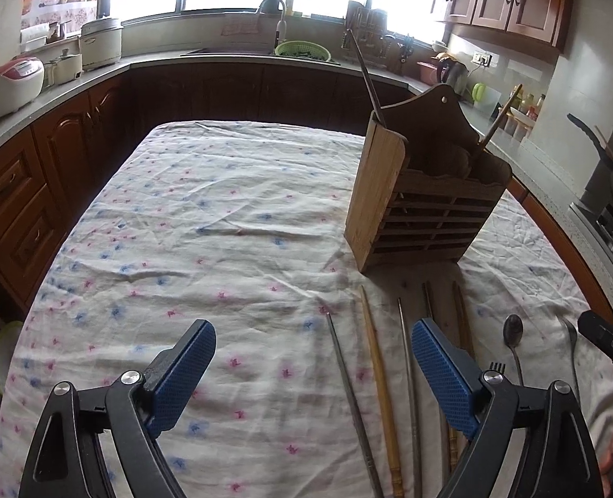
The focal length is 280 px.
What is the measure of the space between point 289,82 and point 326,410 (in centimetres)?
131.7

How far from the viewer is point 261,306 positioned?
8.85 inches

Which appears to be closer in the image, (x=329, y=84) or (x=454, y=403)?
(x=454, y=403)

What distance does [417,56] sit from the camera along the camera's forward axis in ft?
4.542

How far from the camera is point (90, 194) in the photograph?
0.919 meters

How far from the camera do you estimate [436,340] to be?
92 mm

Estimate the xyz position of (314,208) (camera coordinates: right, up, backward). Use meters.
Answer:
(0.009, 0.049, -0.328)

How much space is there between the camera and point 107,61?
932mm

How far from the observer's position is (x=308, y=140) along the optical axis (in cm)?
46.5

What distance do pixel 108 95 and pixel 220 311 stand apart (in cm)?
129.9

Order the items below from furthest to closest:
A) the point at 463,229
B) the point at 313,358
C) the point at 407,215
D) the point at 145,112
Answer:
the point at 145,112
the point at 463,229
the point at 407,215
the point at 313,358

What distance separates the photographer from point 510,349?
0.221m

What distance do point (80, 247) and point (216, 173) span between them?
0.205 metres

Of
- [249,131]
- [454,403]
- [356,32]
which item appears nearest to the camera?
[454,403]

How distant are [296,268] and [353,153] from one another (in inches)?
11.29

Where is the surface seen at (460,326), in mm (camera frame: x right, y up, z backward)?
(153, -77, -236)

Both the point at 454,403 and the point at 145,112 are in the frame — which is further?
the point at 145,112

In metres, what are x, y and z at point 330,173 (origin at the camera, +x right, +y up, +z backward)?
(0.036, 0.112, -0.400)

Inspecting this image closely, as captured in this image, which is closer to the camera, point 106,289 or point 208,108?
point 106,289

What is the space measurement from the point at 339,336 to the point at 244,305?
0.082 metres

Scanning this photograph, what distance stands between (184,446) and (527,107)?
60.74 inches

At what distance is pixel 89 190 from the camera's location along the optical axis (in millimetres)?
909

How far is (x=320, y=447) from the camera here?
151 millimetres
